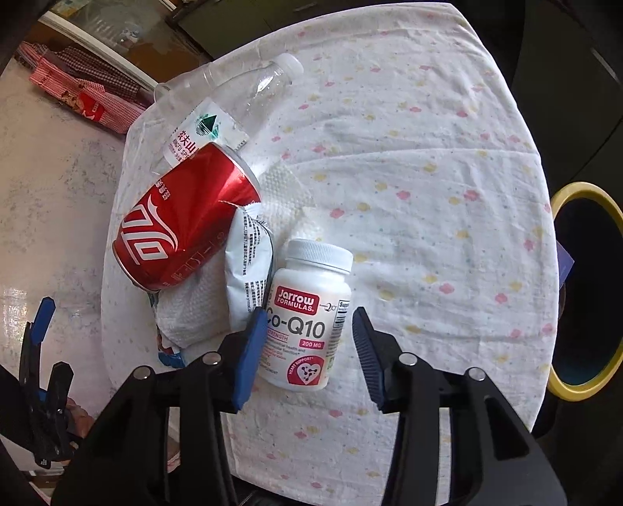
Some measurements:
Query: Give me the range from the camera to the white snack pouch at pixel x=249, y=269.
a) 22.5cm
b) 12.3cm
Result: b) 12.3cm
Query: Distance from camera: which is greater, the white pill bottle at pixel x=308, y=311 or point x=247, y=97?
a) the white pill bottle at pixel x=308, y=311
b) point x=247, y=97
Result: b) point x=247, y=97
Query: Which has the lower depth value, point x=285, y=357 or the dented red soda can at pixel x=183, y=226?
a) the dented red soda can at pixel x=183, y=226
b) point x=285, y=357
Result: b) point x=285, y=357
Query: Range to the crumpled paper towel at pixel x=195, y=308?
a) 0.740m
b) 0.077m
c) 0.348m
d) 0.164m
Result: d) 0.164m
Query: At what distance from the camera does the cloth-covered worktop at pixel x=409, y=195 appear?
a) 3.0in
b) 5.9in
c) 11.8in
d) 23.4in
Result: b) 5.9in
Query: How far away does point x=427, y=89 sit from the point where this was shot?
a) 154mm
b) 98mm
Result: a) 154mm
